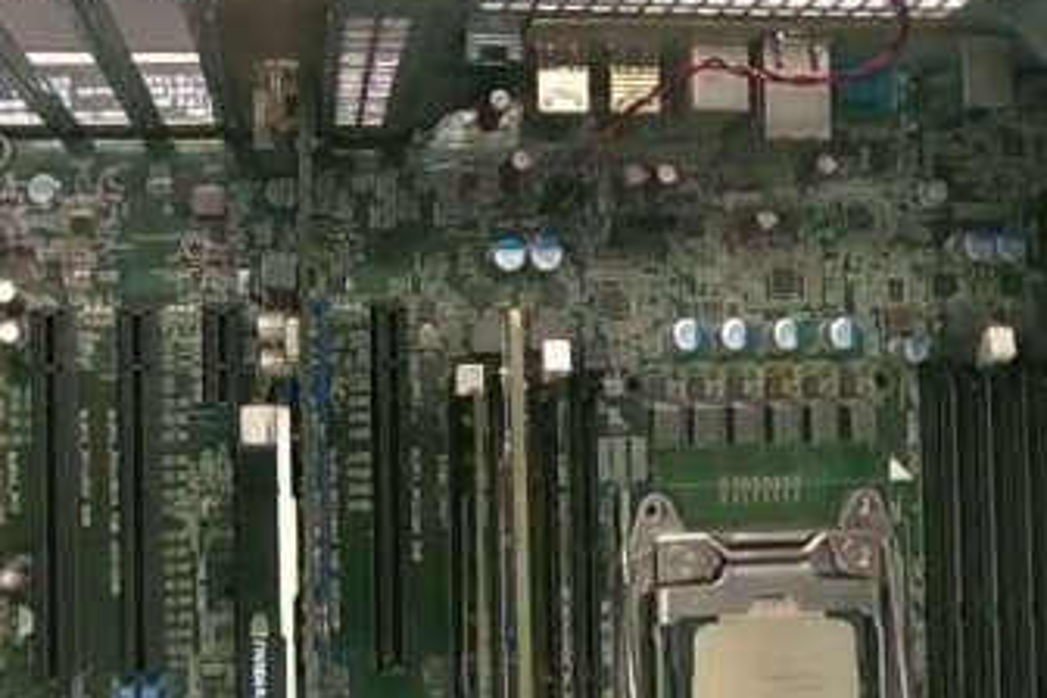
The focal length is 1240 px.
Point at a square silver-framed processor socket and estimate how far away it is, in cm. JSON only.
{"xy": [780, 690], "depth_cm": 30.9}
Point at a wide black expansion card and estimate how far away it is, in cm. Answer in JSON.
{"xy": [263, 631], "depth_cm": 23.6}
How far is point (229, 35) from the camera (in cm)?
22.2
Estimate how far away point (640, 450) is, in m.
0.316
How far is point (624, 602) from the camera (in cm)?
31.0
